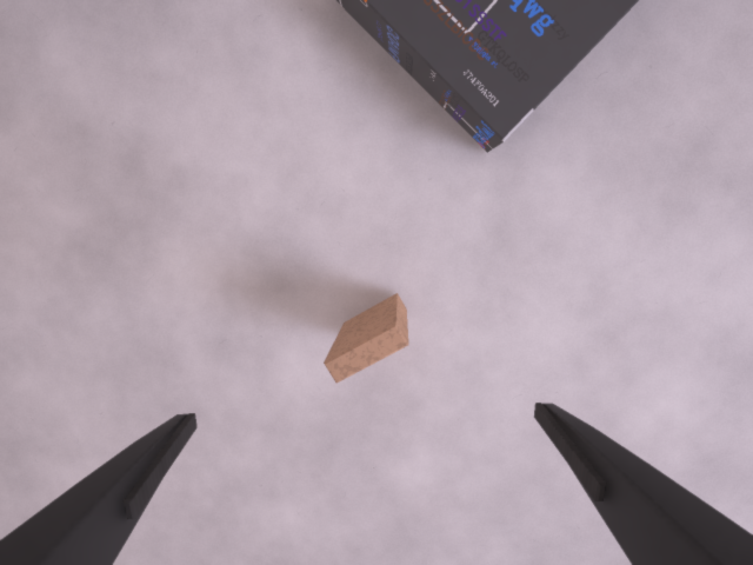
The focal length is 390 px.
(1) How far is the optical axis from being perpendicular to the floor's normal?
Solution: approx. 79°
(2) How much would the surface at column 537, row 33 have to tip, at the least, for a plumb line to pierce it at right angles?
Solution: approx. 0°
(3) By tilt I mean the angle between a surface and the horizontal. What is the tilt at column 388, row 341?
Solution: approx. 0°
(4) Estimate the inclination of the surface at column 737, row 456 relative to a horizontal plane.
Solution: approx. 0°
